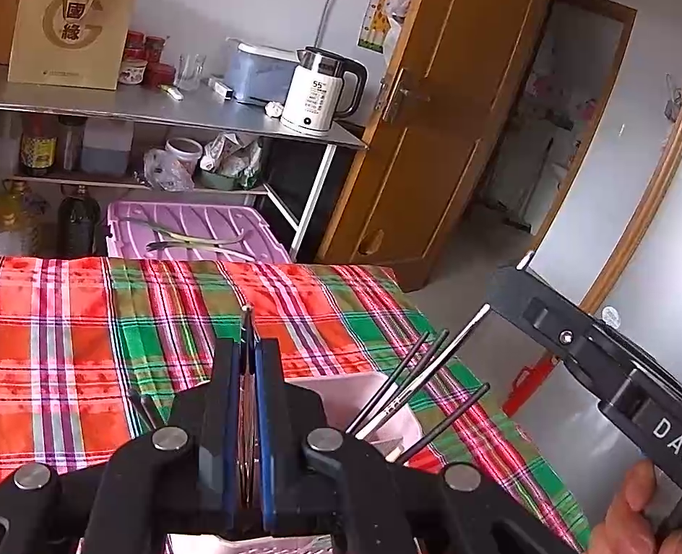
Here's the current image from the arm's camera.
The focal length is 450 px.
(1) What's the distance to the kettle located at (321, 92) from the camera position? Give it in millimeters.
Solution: That's 1148 millimeters.
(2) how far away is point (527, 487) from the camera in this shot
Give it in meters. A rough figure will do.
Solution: Roughly 0.45 meters from the viewpoint.
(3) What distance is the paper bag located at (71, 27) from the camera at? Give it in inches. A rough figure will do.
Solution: 33 inches.
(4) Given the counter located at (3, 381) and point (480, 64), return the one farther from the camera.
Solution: point (480, 64)
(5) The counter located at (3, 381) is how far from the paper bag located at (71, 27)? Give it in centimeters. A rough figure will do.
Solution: It's about 97 centimeters.
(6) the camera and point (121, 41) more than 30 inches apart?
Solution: yes
